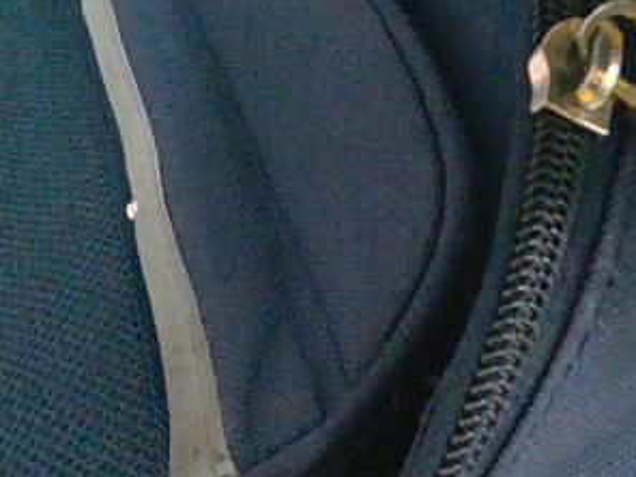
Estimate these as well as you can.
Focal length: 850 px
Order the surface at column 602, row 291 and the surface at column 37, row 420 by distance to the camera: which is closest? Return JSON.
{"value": "surface at column 602, row 291"}

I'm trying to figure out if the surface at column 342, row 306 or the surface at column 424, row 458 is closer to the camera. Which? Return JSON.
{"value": "surface at column 424, row 458"}

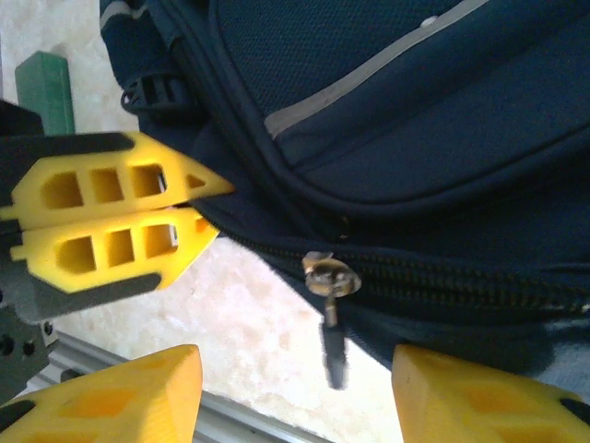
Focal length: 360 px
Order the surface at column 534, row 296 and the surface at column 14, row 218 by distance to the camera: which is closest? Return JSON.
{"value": "surface at column 534, row 296"}

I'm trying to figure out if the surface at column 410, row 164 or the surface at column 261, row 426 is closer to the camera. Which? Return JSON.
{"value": "surface at column 410, row 164"}

